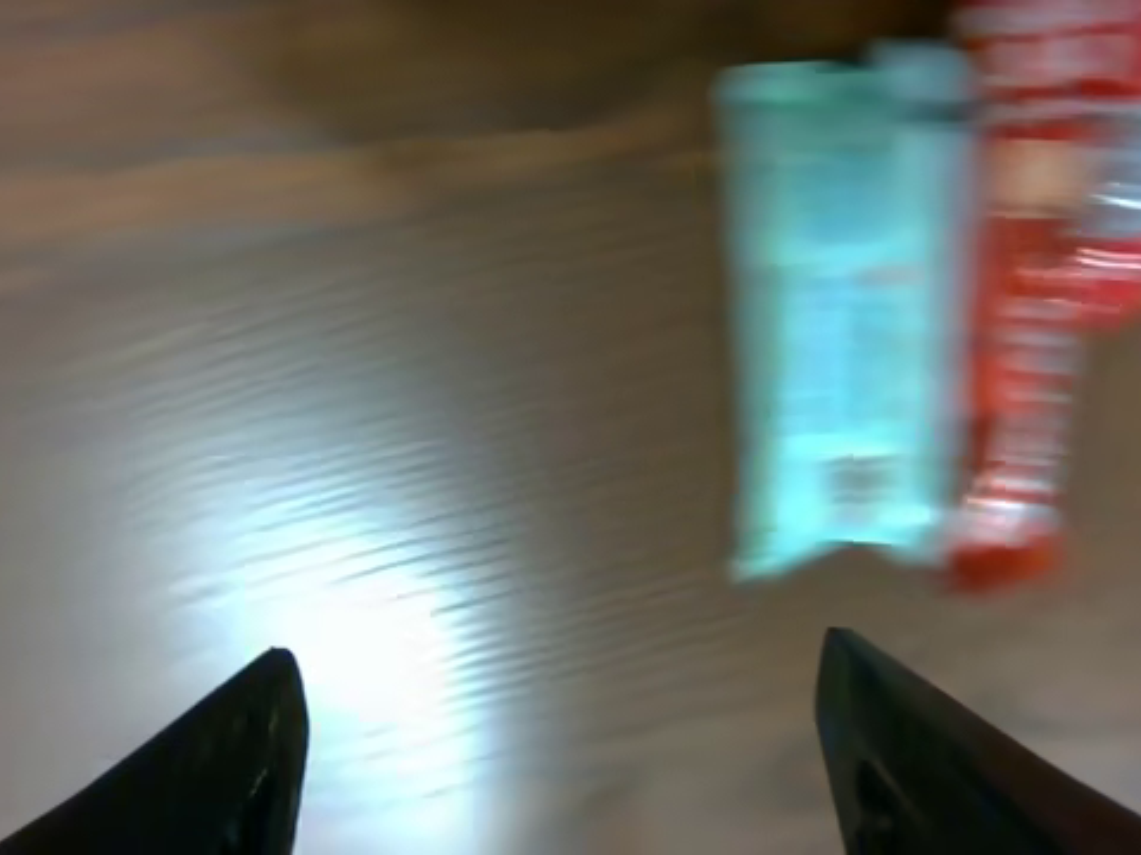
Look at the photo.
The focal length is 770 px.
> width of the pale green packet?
Roughly 5.1 centimeters
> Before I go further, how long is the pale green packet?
Roughly 11.8 centimeters
